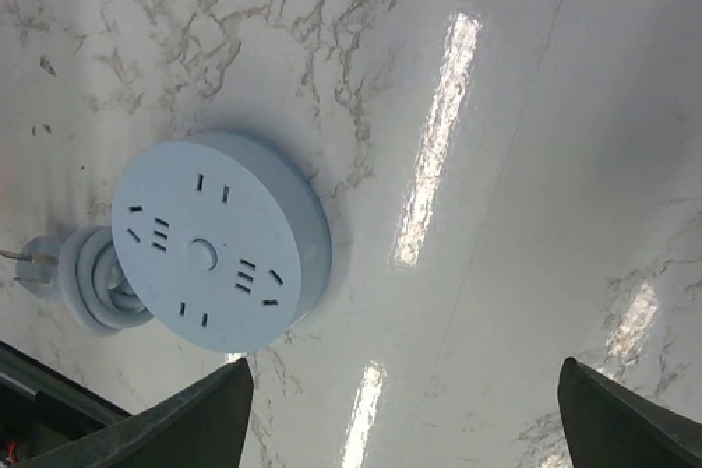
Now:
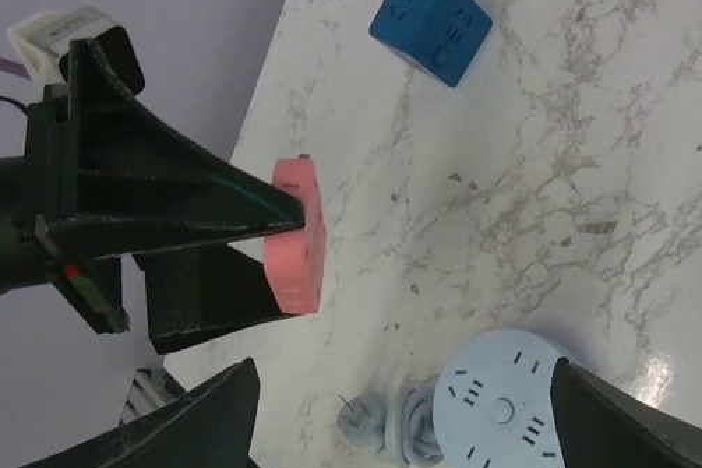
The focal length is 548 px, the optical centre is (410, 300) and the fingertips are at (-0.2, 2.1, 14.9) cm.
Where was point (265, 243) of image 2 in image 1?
out of view
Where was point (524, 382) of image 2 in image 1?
[217, 216]
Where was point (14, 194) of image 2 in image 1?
out of view
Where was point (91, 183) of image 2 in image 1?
out of view
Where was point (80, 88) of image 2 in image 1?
out of view
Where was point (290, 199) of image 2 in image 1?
out of view
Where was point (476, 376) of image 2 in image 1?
[156, 213]
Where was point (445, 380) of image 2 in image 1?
[120, 221]
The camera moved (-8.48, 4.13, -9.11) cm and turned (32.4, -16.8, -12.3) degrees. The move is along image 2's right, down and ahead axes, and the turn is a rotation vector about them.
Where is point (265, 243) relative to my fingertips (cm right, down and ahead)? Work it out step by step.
Same point in image 1: out of view, so can't triangulate
Estimated depth ≈ 21.7 cm
Right of the camera = (x − centre x) × depth / focal length = (265 − 410) × 21.7 / 548 = -5.7 cm
Down from the camera = (y − centre y) × depth / focal length = (243 − 300) × 21.7 / 548 = -2.3 cm
Offset = (right, down, depth) − fingertips = (-5.7, -2.3, 21.7) − (-0.2, 2.1, 14.9) = (-5.5, -4.4, 6.8) cm
Between the fingers? no
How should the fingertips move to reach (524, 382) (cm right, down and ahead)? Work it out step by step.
Same point in image 1: (217, 216)
Lens distortion: small
With the camera's turn undone = (217, 216) rotated by (-32.4, 16.8, 12.3) degrees = (369, 512)
Parallax in x = 369 − 524 = -155 px
Pixels from centre = 369 − 410 = -41 px
Depth = (focal length × move right − pixels from centre × move ahead) / parallax = (548 × (-8.48) − (-41) × (-9.11)) / (-155) = (-4647.04 − 373.51) / (-155) = -5020.55 / (-155) = 32.4 cm
Right of the camera = (x − centre x) × depth / focal length = (524 − 410) × 32.4 / 548 = 6.7 cm
Down from the camera = (y − centre y) × depth / focal length = (382 − 300) × 32.4 / 548 = 4.8 cm
Offset = (right, down, depth) − fingertips = (6.7, 4.8, 32.4) − (-0.2, 2.1, 14.9) = (6.9, 2.7, 17.5) cm
Between the fingers? no
